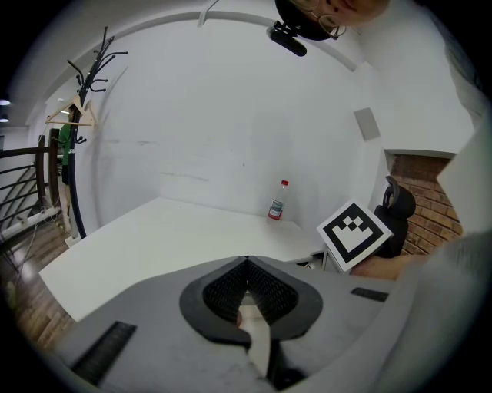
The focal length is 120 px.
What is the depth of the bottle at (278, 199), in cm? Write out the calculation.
Actual size ≈ 20.0 cm
Edges: (273, 219), (285, 180)
Size in pixels = √((285 − 273)² + (219 − 180)²) = 41 px
Depth = focal length × actual size ÷ size in pixels = 120 × 20.0 ÷ 41 = 58.5 cm
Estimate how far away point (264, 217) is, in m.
0.67
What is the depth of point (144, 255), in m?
0.22
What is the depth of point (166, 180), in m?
0.58
